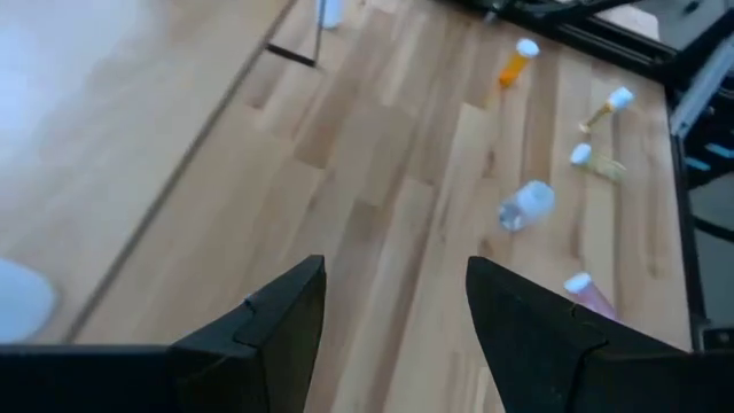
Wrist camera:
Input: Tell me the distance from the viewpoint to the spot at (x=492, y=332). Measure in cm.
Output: 8.9 centimeters.
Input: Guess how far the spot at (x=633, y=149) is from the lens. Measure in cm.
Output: 52.0 centimeters.
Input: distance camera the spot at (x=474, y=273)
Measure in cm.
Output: 10.1 centimeters.
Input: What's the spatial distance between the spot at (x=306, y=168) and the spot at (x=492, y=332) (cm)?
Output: 33.8 centimeters.
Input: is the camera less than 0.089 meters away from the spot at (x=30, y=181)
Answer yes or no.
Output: No.
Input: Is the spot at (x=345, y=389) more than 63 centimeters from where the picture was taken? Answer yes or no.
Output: No.
